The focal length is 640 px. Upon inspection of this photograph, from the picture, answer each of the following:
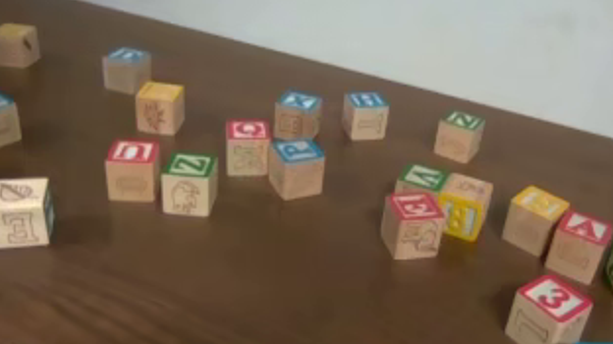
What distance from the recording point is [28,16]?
73.4cm

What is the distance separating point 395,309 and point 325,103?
273 millimetres

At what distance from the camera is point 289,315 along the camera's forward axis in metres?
0.353

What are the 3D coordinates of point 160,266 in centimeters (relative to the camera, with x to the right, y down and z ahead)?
(-8.5, 5.5, 38.3)

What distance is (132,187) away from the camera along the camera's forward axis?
43.2 cm

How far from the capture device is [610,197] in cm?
48.4

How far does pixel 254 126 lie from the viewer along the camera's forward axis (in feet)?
1.556

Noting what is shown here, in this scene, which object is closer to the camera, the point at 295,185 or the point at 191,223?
the point at 191,223

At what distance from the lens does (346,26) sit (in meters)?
0.652

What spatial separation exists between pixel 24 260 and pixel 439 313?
239mm

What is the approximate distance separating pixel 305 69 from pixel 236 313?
0.360m

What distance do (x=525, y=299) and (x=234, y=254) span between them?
6.79 inches

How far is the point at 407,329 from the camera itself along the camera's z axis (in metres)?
0.349

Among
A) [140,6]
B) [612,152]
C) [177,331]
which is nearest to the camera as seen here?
[177,331]

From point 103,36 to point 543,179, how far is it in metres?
0.477

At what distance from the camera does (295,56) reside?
692 mm

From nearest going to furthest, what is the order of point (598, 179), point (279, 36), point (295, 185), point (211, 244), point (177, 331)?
point (177, 331) < point (211, 244) < point (295, 185) < point (598, 179) < point (279, 36)

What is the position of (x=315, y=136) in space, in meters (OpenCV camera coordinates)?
(0.009, -0.030, 0.536)

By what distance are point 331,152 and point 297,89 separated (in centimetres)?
12.1

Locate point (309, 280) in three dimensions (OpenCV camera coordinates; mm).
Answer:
(3, 64, 380)

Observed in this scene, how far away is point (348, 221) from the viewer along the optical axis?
43.5 cm

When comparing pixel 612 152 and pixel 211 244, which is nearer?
pixel 211 244

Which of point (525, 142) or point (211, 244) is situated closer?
point (211, 244)
